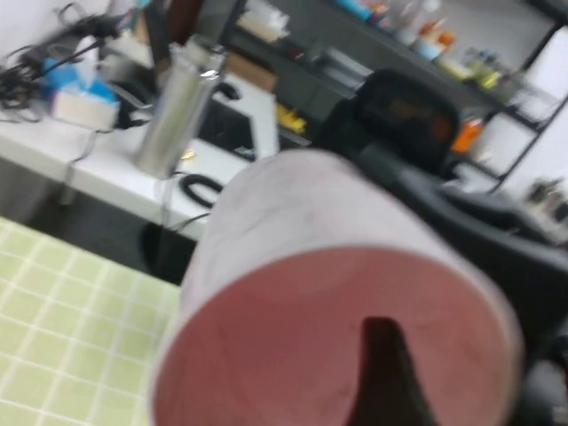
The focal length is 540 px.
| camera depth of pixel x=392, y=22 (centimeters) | 232.7 |
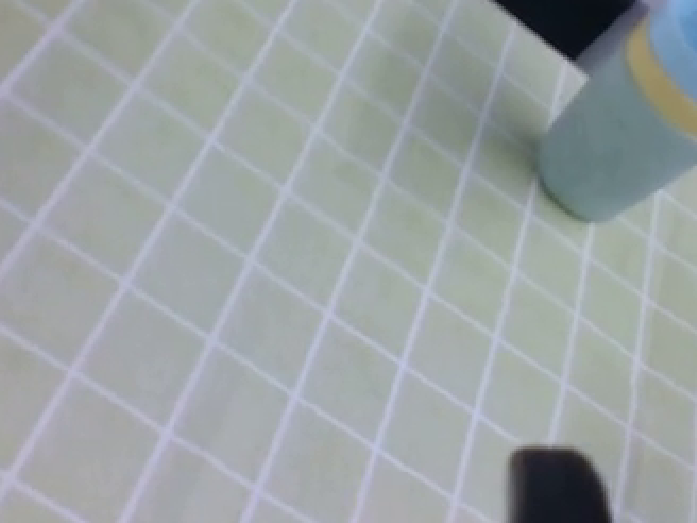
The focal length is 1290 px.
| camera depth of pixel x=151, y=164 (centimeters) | 50.2 |
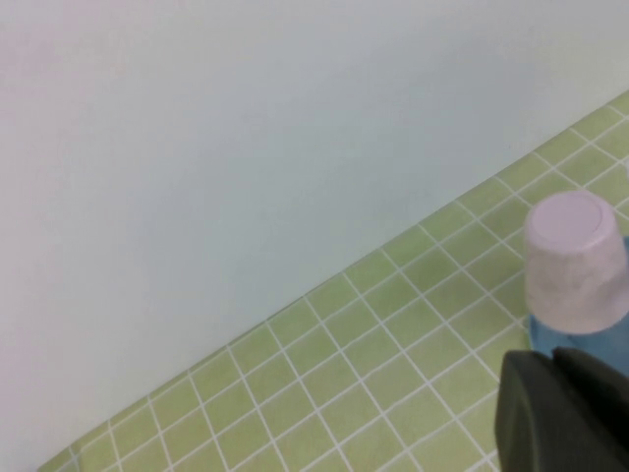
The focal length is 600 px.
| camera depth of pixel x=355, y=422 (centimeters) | 50.9 |
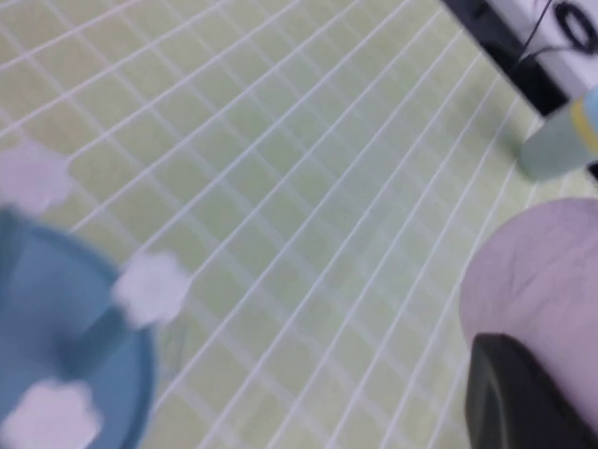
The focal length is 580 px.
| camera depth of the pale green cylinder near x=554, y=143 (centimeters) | 64.8 |
